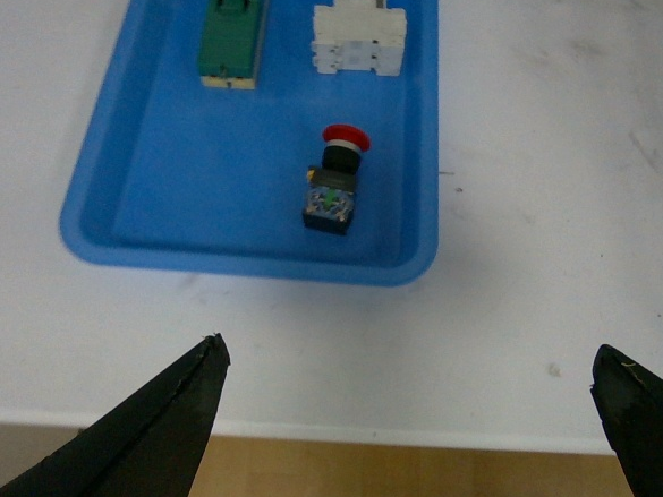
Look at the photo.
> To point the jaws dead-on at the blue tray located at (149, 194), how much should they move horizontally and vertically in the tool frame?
6.9 inches left and 2.8 inches down
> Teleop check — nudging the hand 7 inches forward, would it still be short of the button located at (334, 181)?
Yes
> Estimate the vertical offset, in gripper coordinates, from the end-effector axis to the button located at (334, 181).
2.1 inches down
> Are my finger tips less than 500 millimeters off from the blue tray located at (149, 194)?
Yes
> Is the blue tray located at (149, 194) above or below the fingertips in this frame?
Above
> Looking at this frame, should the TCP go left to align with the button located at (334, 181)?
Yes
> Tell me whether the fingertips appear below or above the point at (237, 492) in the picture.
Above
